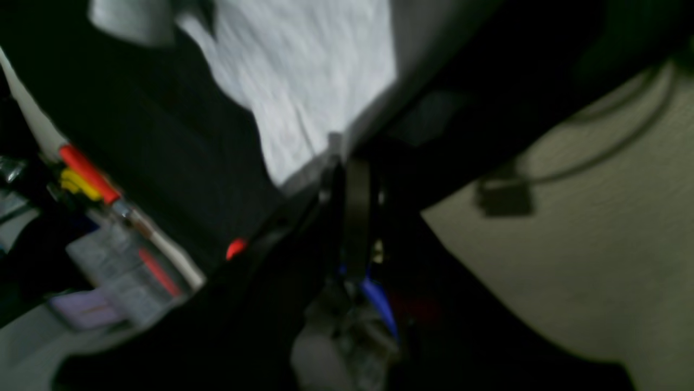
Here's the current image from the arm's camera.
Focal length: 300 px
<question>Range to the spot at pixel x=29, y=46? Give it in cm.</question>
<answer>Its depth is about 30.3 cm.</answer>
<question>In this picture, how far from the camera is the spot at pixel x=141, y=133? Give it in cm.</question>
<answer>I'd say 25.8 cm.</answer>
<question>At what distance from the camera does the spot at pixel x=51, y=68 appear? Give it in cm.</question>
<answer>Around 29.1 cm.</answer>
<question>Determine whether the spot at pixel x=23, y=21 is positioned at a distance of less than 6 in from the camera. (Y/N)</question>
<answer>N.</answer>
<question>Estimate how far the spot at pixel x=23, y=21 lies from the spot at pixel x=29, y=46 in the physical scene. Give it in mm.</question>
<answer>Approximately 35 mm.</answer>
